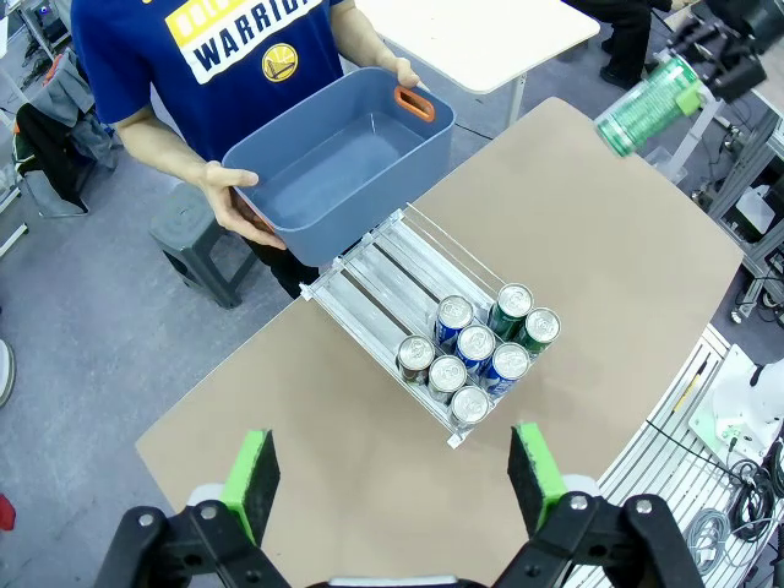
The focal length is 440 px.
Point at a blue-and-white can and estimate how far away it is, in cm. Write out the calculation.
Location: (510, 364)
Opposite edges: (492, 357), (516, 380)
Size in pixels = √((516 − 492)² + (380 − 357)²) = 33 px
Real size ≈ 4.6 cm
Distance from the camera = focal length × real size ÷ size in pixels = 440 × 4.6 ÷ 33 = 61.3 cm
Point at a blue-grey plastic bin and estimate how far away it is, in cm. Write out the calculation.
Location: (355, 152)
Opposite edges: (263, 217), (431, 95)
Size in pixels = √((431 − 263)² + (217 − 95)²) = 208 px
Real size ≈ 29.6 cm
Distance from the camera = focal length × real size ÷ size in pixels = 440 × 29.6 ÷ 208 = 62.6 cm
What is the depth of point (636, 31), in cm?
177.0
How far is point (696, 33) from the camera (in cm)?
32.6
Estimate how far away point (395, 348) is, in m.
0.737
